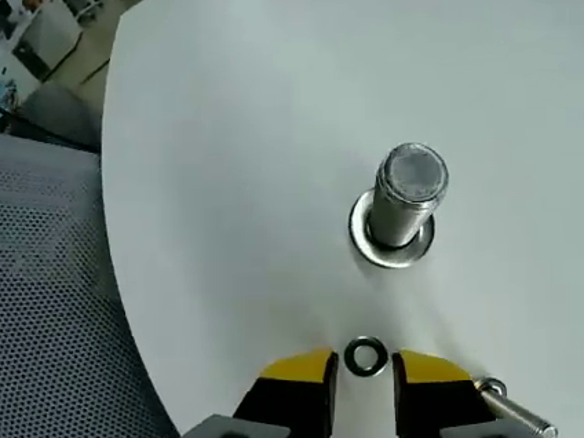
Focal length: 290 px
Q1. Range to the spot at (171, 310) (cm)?
A1. 14.5 centimeters

Q2. What's farther from the viewpoint: the stud seen at (405, 201) or the spot at (123, 378)?
A2. the spot at (123, 378)

Q3. From this vantage point, how far off is the spot at (394, 223) (cm)?
A3. 9.0 centimeters

Q4. What's the straight distance from the table seen at (234, 75) over to the stud seen at (405, 201) (cm)?
A4. 16.5 centimeters

Q5. How far from the camera would you say the spot at (401, 154) is (cm)?
A5. 7.1 centimeters

Q6. How far does the camera sit from the table seen at (234, 75) (cm)?
A6. 18.4 centimeters

Q7. Could you check which is nearer to the camera, the washer seen at (365, 357) or the small bolt seen at (513, 408)?
A7. the small bolt

Q8. What distance is the spot at (581, 251) from the camera at (cm)?
A8. 10.3 centimeters

